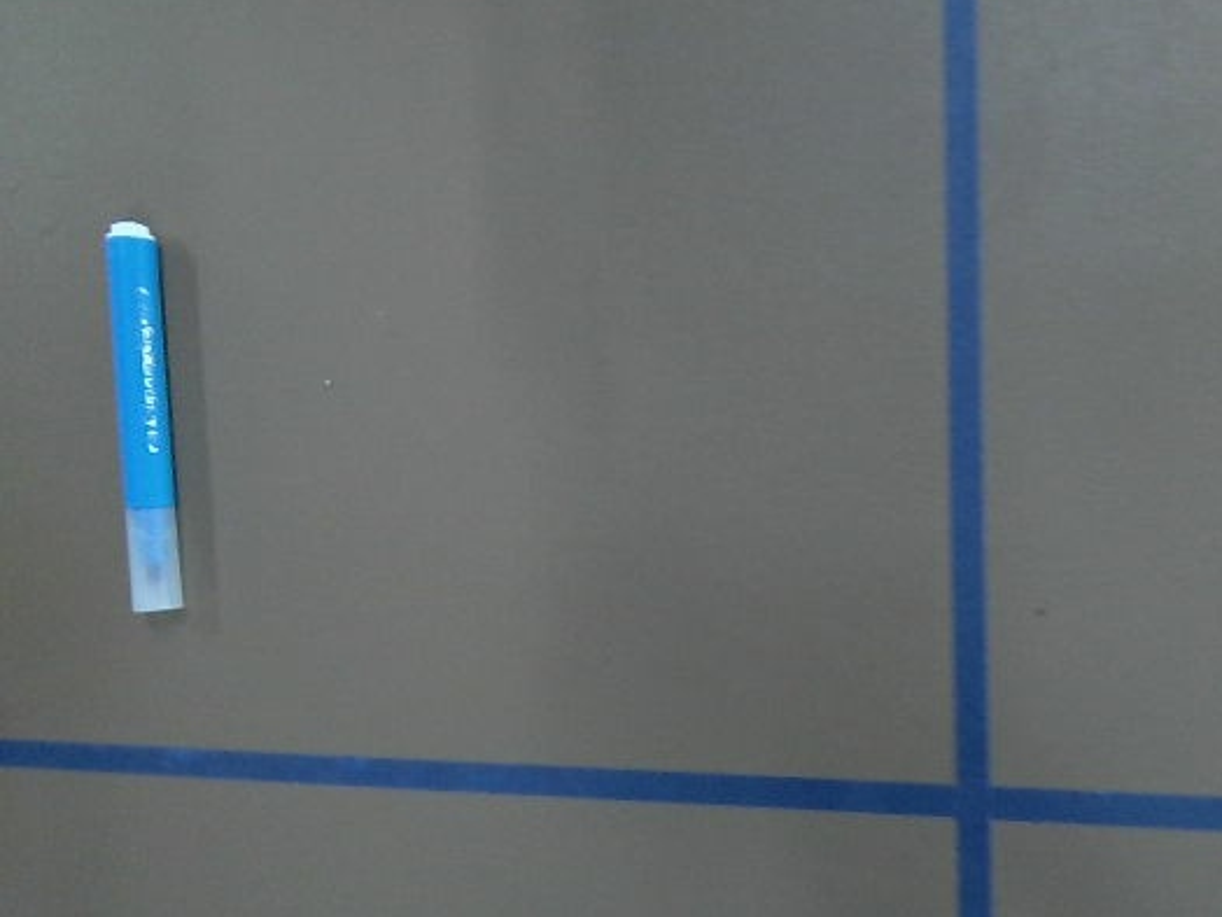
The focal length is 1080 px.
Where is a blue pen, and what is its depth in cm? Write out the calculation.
Location: (131, 253)
Opposite edges: (129, 221), (158, 610)
Size in pixels = sqrt((158 - 129)**2 + (610 - 221)**2) = 390 px
True size ~ 13.5 cm
Distance from the camera = focal length * true size / size in pixels = 1080 * 13.5 / 390 = 37.4 cm
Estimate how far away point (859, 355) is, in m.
0.335
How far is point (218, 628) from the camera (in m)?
0.374
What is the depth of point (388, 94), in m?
0.363
